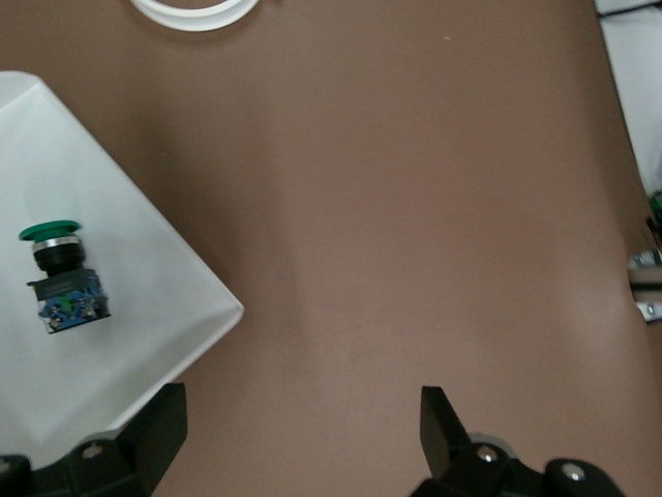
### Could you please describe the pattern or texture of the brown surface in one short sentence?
The brown surface looks plain and mostly smooth, with no bold pattern.

### How far is pixel (626, 59) from pixel (17, 436) (centimetres)?
72.4

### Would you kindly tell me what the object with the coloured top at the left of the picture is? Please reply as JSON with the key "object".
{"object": "push button switch"}

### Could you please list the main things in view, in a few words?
White tray, green push button, black gripper fingers, white ring, brown surface, partly visible items at right.

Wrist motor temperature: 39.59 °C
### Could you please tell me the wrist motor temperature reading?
39.59 °C

